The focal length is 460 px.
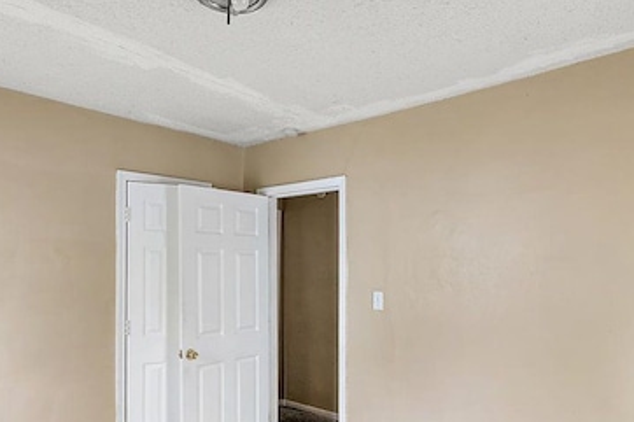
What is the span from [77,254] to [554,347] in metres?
2.73

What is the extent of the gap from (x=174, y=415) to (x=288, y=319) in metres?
2.08

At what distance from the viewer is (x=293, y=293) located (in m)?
5.00

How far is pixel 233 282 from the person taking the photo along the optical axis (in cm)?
339

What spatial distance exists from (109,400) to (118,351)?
12.5 inches

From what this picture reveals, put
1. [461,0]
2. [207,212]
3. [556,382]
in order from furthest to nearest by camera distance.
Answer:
[207,212] → [556,382] → [461,0]

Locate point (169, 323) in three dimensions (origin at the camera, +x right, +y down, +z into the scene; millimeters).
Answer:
(-1029, 788, 3131)

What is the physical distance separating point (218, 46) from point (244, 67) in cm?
23

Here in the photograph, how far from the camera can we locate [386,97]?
2744mm

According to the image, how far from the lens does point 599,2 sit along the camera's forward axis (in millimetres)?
1826

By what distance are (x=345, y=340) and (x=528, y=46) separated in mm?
1915

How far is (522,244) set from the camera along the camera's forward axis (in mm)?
2342

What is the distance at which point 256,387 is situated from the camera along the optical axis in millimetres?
3409

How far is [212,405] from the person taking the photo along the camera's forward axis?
122 inches

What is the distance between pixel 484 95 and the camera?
2592 millimetres

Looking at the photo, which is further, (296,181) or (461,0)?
(296,181)

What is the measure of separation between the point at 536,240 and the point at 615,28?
3.05 ft

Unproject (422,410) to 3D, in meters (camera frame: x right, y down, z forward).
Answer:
(0.62, 1.16, 2.57)

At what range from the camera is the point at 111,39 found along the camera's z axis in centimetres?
210

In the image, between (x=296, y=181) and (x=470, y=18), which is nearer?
(x=470, y=18)

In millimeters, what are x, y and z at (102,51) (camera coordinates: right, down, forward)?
(-977, -706, 2217)

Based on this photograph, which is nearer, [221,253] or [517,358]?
[517,358]

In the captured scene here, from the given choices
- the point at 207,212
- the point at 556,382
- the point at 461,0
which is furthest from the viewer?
the point at 207,212
